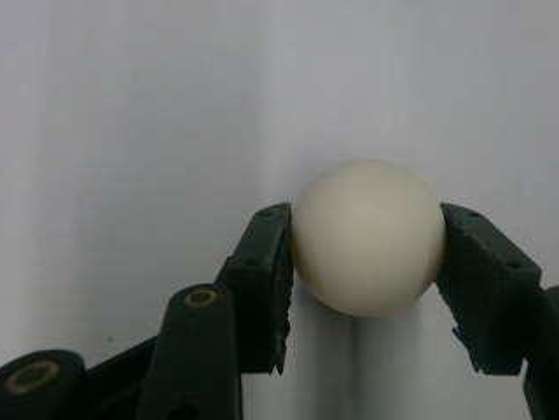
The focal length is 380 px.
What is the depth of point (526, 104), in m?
0.13
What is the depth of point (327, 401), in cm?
12.2
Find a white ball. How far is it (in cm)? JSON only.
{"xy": [365, 223], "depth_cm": 7.5}
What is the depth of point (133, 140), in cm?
12.9
